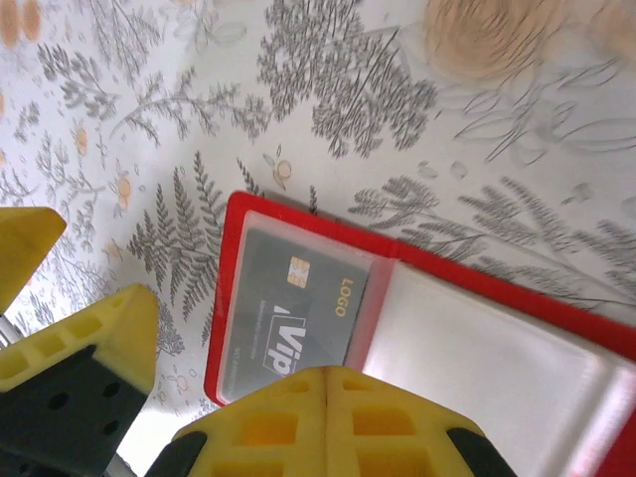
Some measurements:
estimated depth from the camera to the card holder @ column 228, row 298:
17.6 cm.
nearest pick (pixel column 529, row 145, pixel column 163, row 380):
Pixel column 529, row 145.
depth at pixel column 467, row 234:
12.6 cm.
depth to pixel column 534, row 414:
11.5 cm.
